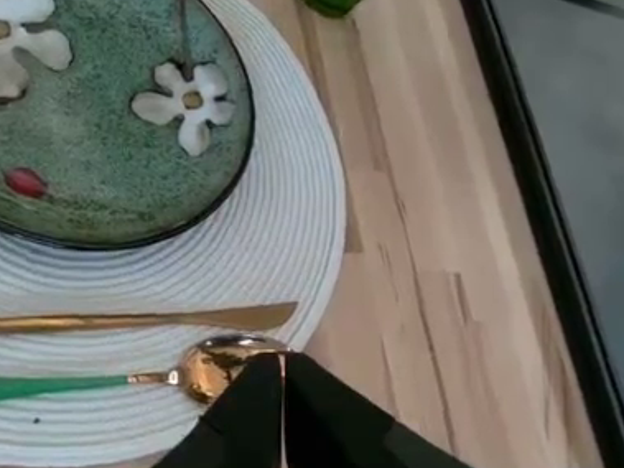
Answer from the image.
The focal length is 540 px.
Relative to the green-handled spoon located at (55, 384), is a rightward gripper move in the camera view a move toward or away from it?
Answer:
away from
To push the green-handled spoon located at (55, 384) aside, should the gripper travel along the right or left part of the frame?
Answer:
left
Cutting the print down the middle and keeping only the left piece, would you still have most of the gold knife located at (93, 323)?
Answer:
yes
